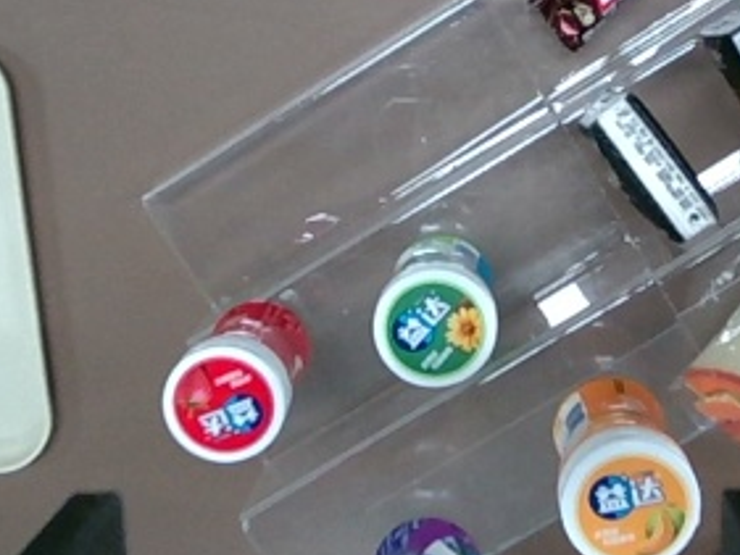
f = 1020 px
Q: Camera distance of the green gum @ column 438, row 322 in cm?
A: Approximately 45.4cm.
Q: How much farther off is the point at column 46, row 445 than the point at column 422, row 519 in cm?
A: Approximately 17.2cm.
Q: How far is the point at column 472, row 532 from me, looking through this camera in cm?
A: Approximately 50.1cm.
